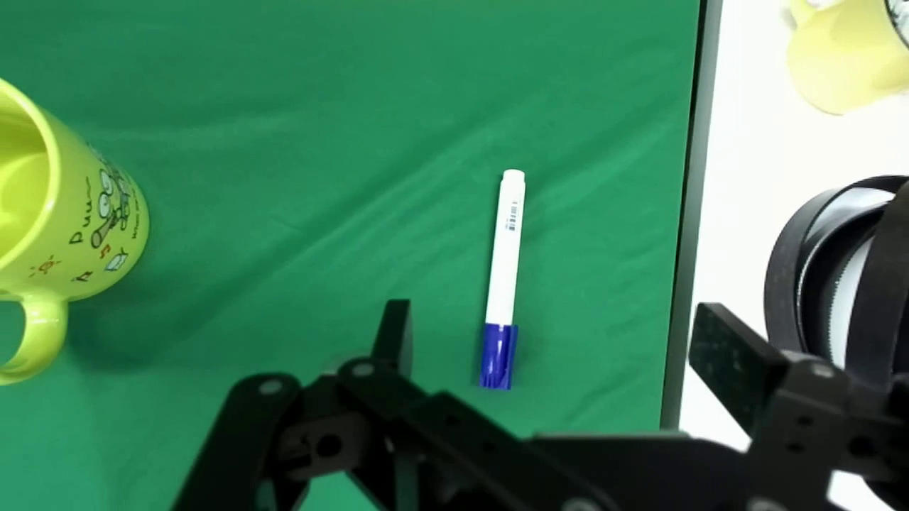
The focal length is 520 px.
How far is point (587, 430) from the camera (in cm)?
31.9
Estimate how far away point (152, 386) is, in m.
0.276
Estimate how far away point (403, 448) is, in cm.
9.4
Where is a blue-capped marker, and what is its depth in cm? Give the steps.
Position in the image: (500, 332)
Endpoints: (496, 388), (513, 169)
Size in pixels = sqrt((513 - 496)^2 + (388 - 169)^2) = 220 px
Actual size: about 13.4 cm
Depth = focal length * actual size / size in pixels = 520 * 13.4 / 220 = 31.7 cm
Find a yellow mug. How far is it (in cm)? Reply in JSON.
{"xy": [74, 211], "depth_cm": 20.8}
